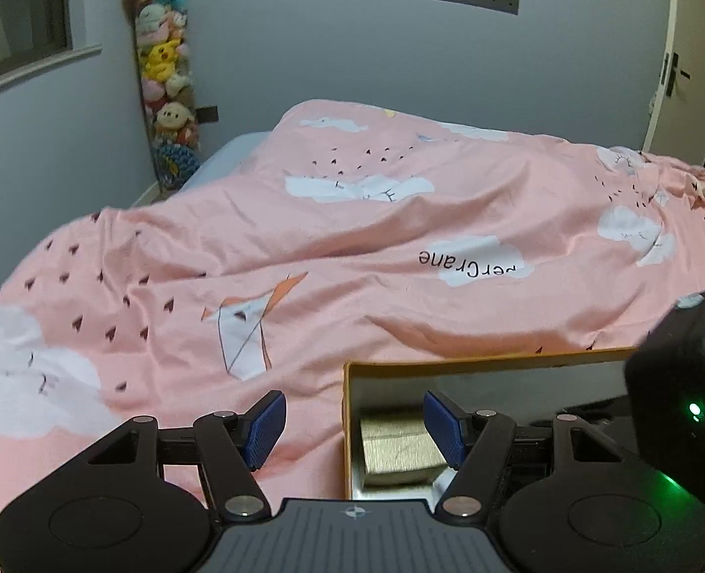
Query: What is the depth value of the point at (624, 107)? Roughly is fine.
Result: 142 centimeters
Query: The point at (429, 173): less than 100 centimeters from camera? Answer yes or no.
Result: yes
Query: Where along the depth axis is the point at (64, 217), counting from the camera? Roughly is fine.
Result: 110 centimeters
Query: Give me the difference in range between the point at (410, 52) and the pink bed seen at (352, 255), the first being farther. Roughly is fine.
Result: 106 centimeters
